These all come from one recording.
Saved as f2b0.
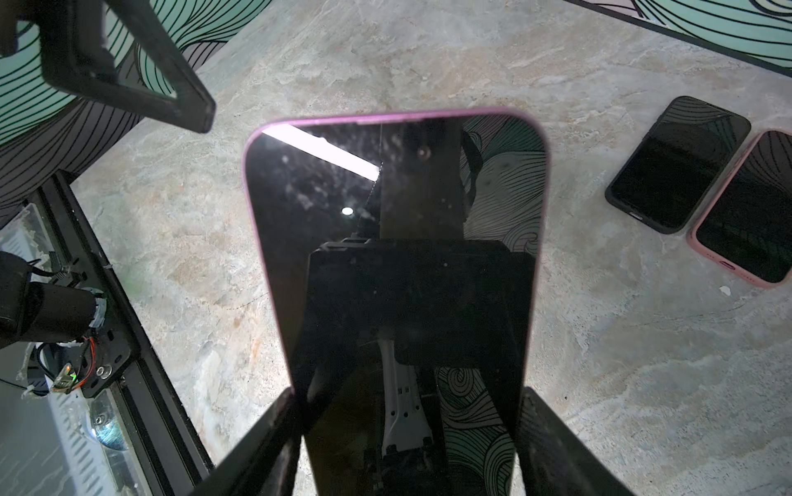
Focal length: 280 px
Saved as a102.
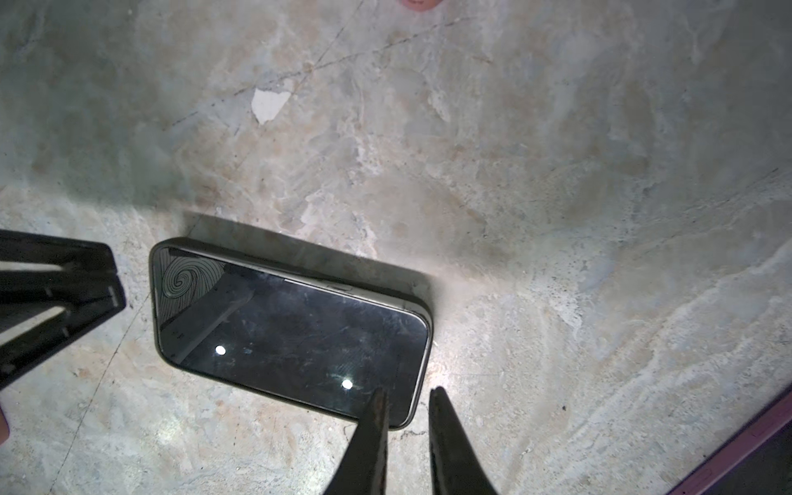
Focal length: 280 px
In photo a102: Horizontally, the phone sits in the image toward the left.
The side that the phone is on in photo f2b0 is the right.
